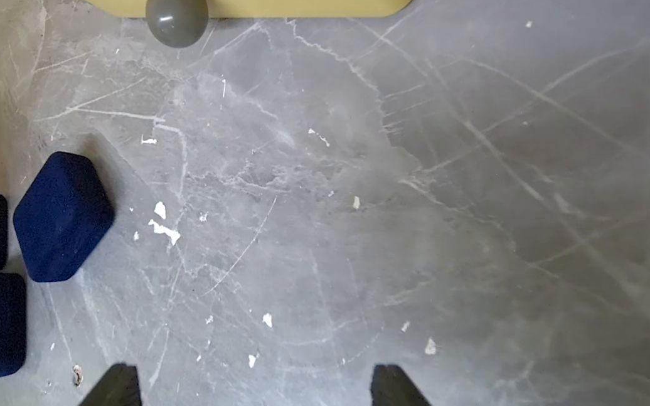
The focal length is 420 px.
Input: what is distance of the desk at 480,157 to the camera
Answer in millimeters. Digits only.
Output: 159
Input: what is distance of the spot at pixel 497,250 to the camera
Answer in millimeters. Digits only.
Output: 155
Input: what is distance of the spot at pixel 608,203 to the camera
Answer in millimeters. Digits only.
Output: 145
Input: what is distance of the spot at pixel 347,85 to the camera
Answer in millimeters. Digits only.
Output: 181
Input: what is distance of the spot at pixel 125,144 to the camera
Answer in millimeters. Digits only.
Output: 234
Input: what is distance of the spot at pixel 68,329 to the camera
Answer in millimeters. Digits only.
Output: 236
